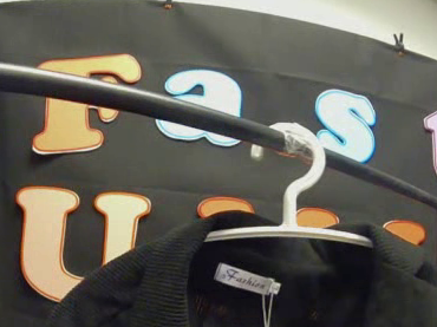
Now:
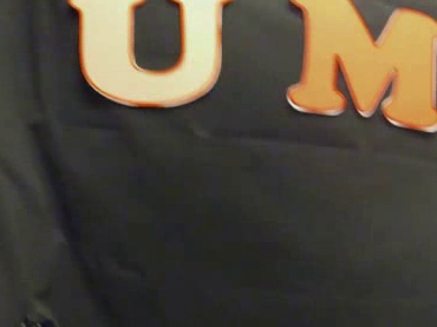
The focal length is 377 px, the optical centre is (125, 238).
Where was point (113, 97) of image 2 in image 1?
[44, 293]
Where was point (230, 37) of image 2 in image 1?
[143, 247]
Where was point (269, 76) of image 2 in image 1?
hidden
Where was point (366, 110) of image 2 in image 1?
hidden
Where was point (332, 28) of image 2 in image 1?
hidden
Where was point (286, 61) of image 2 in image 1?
hidden
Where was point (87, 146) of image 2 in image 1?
[19, 324]
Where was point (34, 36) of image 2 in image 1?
out of view
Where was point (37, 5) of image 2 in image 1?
out of view
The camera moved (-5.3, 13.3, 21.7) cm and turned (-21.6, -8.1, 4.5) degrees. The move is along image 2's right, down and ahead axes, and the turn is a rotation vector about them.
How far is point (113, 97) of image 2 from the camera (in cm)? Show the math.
Same point in image 1: (44, 293)
Lens distortion: too large to triangulate
Estimated depth ≈ 75.8 cm
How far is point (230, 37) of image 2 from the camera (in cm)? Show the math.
Same point in image 1: (143, 247)
Lens distortion: too large to triangulate
Estimated depth ≈ 65.0 cm
